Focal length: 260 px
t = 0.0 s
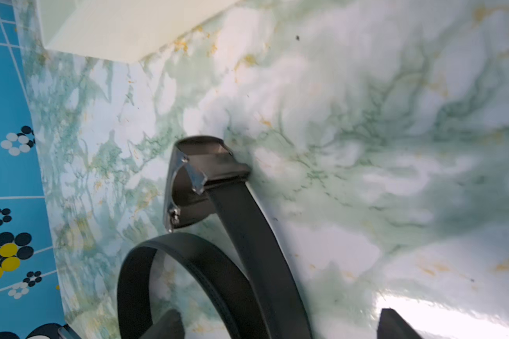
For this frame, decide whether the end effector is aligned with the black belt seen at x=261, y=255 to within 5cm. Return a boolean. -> true
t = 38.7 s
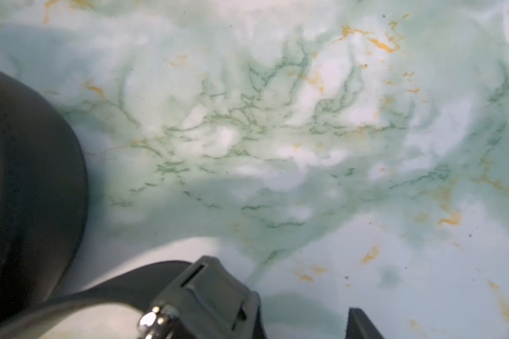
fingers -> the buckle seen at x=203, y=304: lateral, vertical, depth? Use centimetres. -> 1.8 to the left, 2.9 up, 1.5 back
